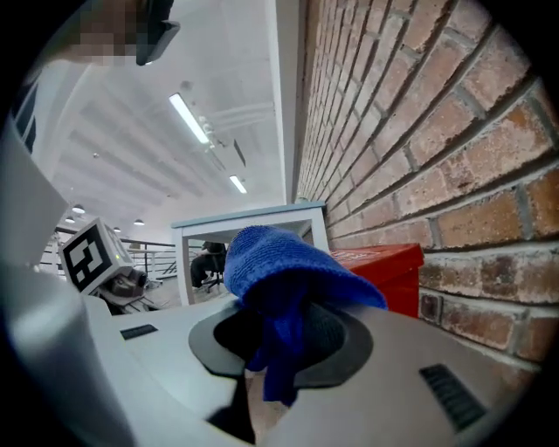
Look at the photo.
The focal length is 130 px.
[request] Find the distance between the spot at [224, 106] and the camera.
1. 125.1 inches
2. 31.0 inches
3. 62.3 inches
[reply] 3
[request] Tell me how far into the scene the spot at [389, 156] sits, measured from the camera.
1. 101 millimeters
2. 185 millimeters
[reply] 2
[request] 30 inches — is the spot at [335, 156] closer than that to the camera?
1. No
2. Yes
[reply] 2
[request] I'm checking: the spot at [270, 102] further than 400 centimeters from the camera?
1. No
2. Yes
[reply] 1
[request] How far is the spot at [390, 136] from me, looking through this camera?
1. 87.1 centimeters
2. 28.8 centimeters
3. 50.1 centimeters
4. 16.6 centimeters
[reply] 4
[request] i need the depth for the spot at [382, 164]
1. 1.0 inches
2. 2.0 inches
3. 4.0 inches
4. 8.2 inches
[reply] 4
